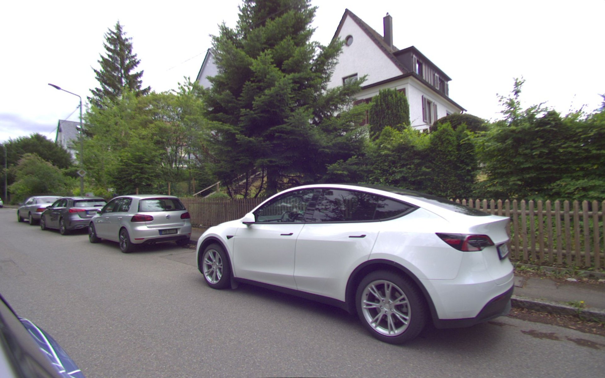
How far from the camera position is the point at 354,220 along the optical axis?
3521 millimetres

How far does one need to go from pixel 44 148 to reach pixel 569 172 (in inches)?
2269

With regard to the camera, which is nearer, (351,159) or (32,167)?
(351,159)

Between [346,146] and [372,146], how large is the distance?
31.4 inches

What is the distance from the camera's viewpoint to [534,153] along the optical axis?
20.9ft

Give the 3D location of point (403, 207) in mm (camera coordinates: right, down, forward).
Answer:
(1073, 191, 3190)

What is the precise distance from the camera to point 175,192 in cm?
1839

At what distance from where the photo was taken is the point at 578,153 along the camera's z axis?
6.06m

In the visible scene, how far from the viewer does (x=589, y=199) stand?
217 inches

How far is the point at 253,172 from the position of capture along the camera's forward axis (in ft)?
39.0

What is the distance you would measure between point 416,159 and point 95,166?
26012mm

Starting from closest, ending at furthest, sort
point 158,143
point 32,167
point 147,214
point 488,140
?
point 488,140 → point 147,214 → point 158,143 → point 32,167

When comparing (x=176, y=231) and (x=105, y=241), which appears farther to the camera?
(x=105, y=241)

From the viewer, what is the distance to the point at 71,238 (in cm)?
1128

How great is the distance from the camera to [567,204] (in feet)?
19.6

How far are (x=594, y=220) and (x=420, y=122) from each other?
1274 cm

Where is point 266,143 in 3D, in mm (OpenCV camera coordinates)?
(-901, -1238, 9027)

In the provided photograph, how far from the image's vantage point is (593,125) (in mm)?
5976

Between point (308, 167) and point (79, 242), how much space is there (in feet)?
25.8

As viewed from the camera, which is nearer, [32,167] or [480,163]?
[480,163]

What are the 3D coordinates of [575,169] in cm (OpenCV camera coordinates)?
(545, -34, 616)

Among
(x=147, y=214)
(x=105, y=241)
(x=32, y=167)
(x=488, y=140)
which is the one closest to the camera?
(x=488, y=140)

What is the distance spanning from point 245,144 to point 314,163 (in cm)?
221
